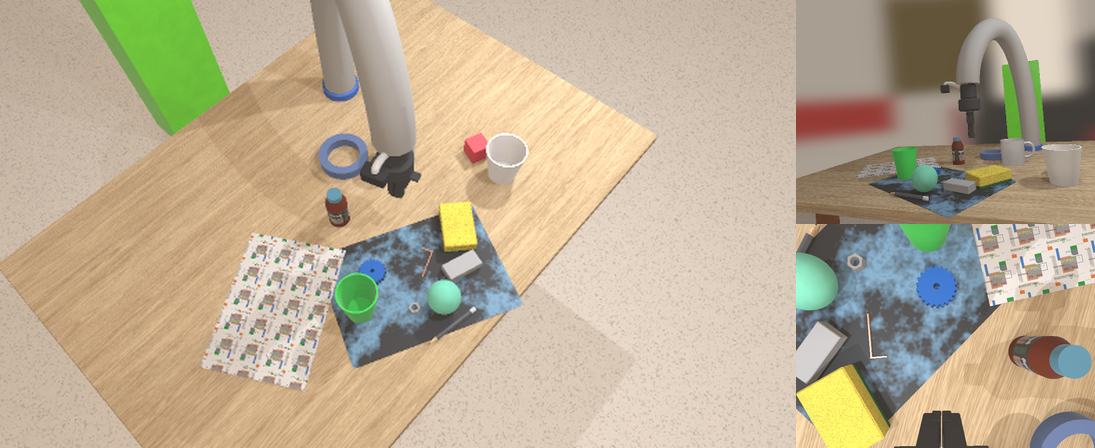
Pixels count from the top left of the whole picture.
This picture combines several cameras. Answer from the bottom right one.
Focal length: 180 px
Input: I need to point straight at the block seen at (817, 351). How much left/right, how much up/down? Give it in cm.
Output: Left: 16.0 cm, up: 5.0 cm
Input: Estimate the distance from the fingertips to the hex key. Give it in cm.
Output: 15.8 cm
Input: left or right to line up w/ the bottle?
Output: Right
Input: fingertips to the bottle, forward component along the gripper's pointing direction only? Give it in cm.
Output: 2.1 cm
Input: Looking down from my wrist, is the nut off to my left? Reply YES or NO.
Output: YES
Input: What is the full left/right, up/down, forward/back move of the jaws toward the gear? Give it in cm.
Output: Left: 1.0 cm, up: 14.3 cm, forward: 9.5 cm
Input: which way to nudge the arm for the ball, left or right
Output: Left
